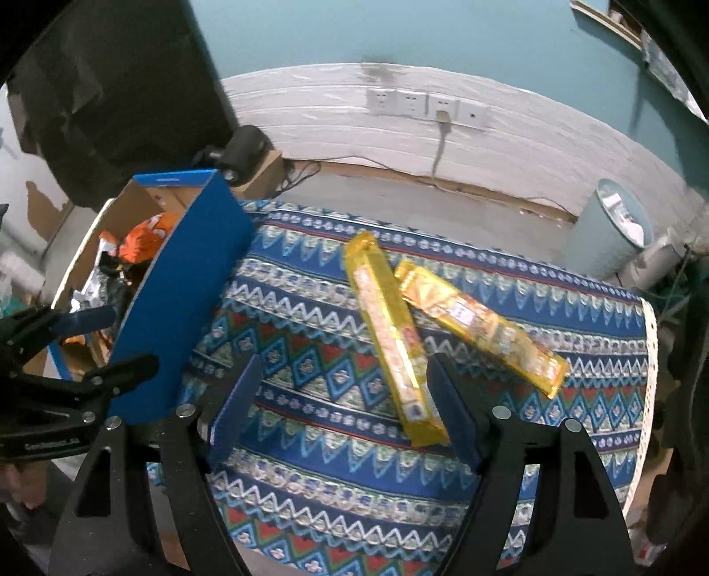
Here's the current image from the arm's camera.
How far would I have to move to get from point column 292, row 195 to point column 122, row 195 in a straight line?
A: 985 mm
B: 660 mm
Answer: B: 660 mm
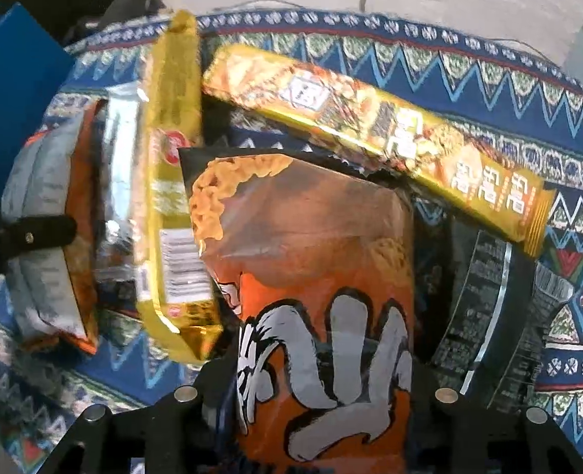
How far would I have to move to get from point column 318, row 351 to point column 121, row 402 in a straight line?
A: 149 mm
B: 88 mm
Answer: A: 149 mm
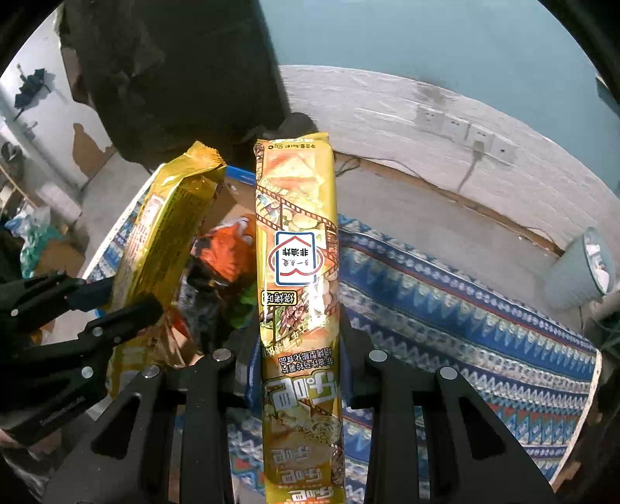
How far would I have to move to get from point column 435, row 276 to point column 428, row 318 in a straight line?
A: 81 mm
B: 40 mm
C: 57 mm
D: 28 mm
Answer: C: 57 mm
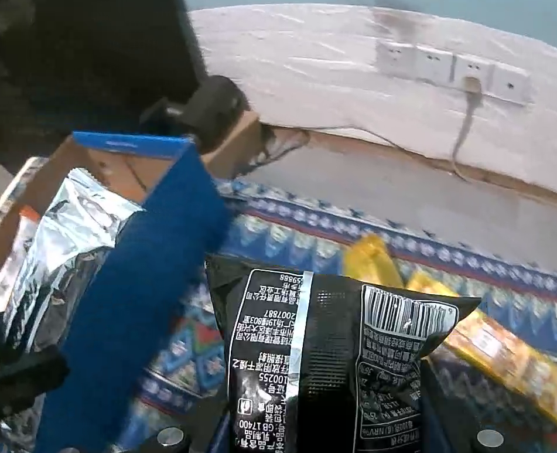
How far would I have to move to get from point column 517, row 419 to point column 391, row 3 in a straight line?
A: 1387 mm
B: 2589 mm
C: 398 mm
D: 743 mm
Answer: D: 743 mm
